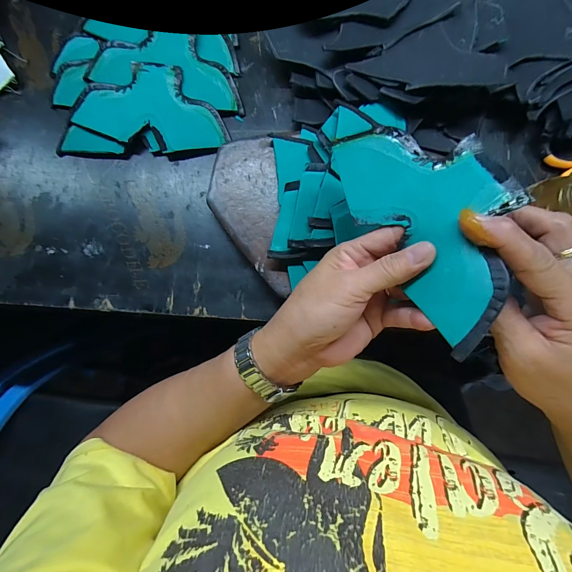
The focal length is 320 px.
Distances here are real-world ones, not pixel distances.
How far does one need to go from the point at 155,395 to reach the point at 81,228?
20.6 cm

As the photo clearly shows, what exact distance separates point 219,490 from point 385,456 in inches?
4.18

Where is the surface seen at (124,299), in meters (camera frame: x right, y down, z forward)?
(-0.168, 0.014, 0.330)

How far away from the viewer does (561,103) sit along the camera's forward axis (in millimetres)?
319

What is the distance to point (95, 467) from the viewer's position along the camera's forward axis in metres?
0.23

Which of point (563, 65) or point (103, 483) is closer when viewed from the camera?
point (103, 483)

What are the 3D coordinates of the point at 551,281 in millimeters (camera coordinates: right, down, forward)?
(148, -3, 177)

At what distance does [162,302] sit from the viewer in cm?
33.0

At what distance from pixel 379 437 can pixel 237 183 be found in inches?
10.33

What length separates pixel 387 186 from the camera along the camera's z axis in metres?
0.22

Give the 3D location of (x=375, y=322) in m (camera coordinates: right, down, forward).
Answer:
(0.069, 0.028, 0.242)

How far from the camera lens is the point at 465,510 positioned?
0.18 metres

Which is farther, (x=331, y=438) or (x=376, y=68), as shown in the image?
(x=376, y=68)

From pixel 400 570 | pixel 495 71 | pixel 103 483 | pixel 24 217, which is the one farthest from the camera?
pixel 24 217

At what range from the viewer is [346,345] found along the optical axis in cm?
22.7

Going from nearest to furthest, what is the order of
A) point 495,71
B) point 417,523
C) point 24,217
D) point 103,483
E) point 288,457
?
point 417,523 < point 288,457 < point 103,483 < point 495,71 < point 24,217

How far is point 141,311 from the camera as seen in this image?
0.33m

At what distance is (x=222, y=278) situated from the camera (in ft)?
1.10

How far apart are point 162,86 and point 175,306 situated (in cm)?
23.3

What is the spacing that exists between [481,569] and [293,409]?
156mm

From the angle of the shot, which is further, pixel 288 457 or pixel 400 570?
pixel 288 457

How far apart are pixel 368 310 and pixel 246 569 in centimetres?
16.8

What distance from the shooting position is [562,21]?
329mm
